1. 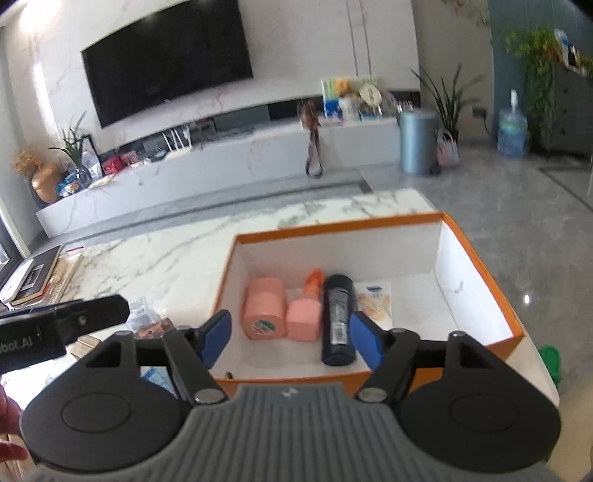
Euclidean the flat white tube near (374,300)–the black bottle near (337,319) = 6.7 cm
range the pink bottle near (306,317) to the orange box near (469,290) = 21.2 cm
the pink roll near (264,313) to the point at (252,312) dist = 1.6 cm
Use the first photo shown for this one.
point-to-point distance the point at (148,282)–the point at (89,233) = 187.4 cm
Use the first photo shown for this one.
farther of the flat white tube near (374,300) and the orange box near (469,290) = the flat white tube
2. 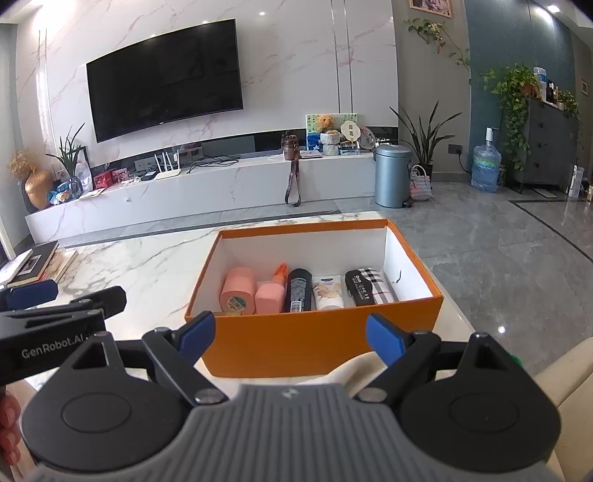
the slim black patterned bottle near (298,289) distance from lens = 45.8 cm
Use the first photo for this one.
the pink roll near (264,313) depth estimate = 34.2 cm
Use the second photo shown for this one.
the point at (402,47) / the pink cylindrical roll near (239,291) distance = 233.2 cm
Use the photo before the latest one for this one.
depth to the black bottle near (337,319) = 34.4 cm
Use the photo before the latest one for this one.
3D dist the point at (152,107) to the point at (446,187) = 209.7 cm
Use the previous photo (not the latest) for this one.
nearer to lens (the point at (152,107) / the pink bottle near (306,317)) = the pink bottle near (306,317)
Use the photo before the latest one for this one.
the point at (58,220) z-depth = 187.4 cm
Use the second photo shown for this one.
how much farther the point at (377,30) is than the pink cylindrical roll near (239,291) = 115.6 cm
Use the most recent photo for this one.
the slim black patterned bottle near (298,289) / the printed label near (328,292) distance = 5.0 cm
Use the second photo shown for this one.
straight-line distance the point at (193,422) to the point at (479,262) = 151.8 cm
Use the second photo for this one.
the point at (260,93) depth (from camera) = 181.0 cm
